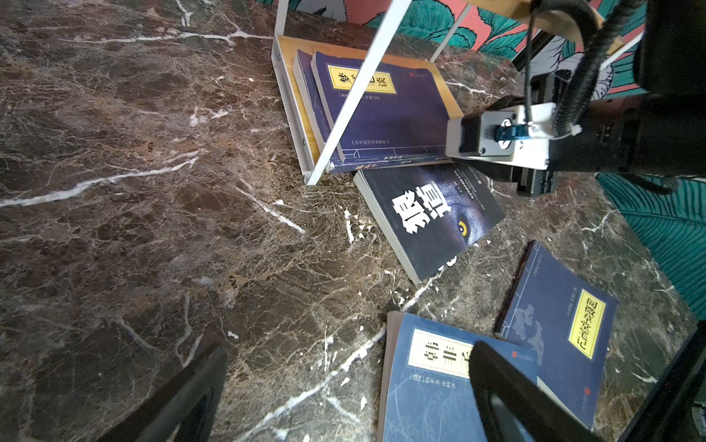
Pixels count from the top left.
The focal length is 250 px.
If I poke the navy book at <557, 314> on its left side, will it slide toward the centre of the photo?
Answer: No
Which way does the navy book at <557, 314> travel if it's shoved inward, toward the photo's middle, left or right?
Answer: Left
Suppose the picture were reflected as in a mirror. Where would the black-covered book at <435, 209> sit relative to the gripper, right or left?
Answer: Left
